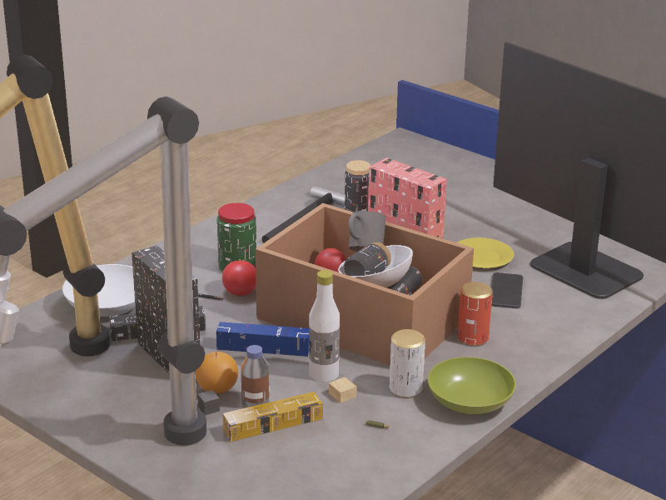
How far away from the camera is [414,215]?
3.037 m

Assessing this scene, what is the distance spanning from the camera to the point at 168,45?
5.501m

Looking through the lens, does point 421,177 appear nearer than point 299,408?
No

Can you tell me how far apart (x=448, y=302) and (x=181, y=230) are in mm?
713

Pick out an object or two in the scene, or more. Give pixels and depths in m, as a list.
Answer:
- plate (489,252): 3.128 m
- jar (368,261): 2.725 m

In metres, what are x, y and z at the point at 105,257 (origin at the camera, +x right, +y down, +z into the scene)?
(-0.826, 0.026, 4.804)

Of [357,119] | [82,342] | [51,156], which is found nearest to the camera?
[51,156]

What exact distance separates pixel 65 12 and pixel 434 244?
2843 millimetres

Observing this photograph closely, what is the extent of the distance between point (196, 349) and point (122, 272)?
631mm

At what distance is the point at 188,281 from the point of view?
2.321 metres

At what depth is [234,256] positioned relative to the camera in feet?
9.825

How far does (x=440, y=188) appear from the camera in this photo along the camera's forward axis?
9.889 ft

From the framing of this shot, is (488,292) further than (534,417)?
No

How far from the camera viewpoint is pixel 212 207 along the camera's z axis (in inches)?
203.49

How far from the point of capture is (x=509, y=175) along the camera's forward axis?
3.146 metres

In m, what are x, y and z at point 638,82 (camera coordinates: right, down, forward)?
(1.234, -0.676, 5.342)

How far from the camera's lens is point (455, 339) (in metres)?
2.795

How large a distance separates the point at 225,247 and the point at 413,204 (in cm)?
44.0
